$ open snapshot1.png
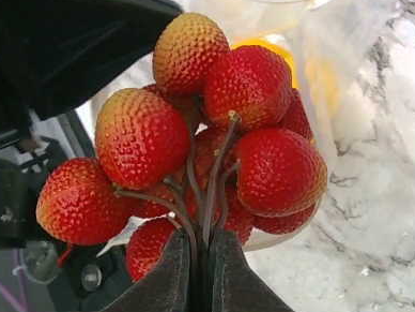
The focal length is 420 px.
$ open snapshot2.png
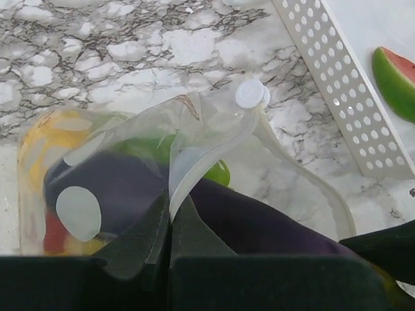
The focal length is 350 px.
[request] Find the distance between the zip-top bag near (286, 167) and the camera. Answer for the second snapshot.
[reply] 37.3 centimeters.
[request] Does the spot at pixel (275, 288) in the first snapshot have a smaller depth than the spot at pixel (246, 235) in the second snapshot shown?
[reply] No.
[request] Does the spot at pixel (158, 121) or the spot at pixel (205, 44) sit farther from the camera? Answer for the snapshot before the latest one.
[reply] The spot at pixel (205, 44).
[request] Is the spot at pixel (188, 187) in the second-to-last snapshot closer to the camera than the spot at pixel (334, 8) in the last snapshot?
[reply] Yes.
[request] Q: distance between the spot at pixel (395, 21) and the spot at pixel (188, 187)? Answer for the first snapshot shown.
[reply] 28.4 centimeters.
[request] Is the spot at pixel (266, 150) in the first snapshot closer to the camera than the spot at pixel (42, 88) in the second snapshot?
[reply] Yes.
